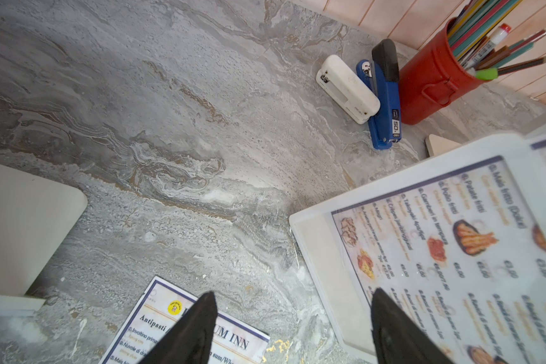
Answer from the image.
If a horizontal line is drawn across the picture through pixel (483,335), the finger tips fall above it.
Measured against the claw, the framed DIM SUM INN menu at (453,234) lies right.
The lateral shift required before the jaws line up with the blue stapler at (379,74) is 131 mm to the right.
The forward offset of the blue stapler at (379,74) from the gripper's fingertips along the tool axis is 293 mm.
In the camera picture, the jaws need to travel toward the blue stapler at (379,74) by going up.
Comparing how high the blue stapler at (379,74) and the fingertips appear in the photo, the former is higher.
